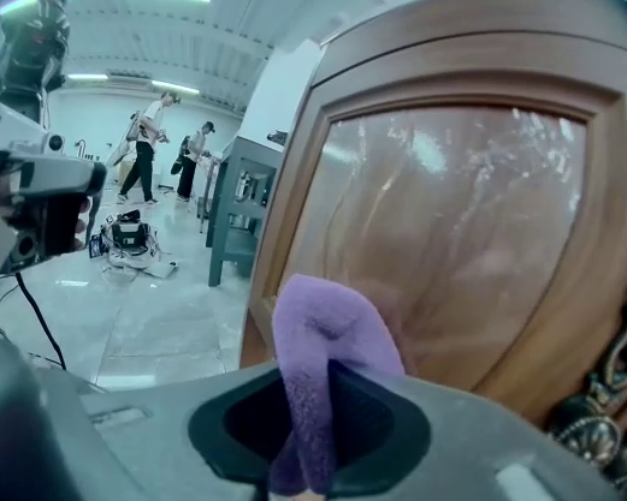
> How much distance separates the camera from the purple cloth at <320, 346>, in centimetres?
8.0 cm.
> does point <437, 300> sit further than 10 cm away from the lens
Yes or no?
No.
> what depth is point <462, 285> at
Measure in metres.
0.065 m.
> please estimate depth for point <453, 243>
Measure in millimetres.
70 mm.
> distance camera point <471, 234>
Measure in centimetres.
6.4 cm.
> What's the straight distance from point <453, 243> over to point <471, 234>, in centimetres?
0.9 cm.
